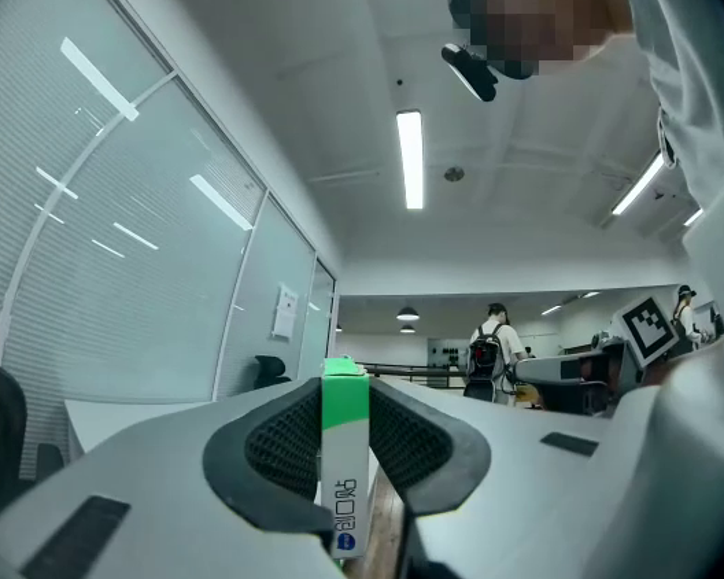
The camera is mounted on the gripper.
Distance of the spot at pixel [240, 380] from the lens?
approximately 1355 millimeters
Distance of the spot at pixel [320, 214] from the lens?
approximately 2847 millimeters
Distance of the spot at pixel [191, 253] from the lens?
approximately 962 millimeters
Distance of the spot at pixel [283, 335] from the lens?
approximately 1942 millimeters
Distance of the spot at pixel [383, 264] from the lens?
approximately 3861 millimeters
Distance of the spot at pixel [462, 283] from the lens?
approximately 3453 millimeters
